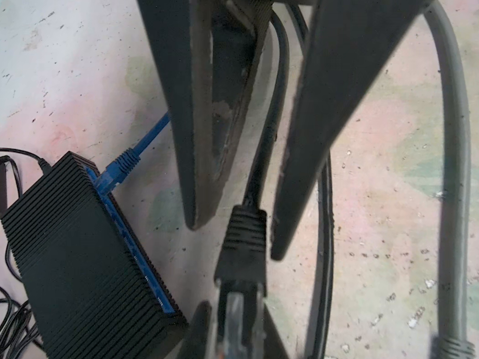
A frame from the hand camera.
Question: In this wrist-cam shot, should you move up or down to point straight at the black plug seen at [242, 264]? Reply in plain English.
Answer: From the wrist cam's viewpoint, getting the tool on the black plug seen at [242, 264] means going up.

Question: Would the hand remain short of the black switch seen at [86, 264] following a 1.4 in forward move along its axis? True or false?
Answer: true

Question: What's the sideways correction so the jaws line up with the black switch seen at [86, 264]? Reply in plain English.
Answer: The off-center distance of the black switch seen at [86, 264] from the gripper centerline is 3.3 in to the left.

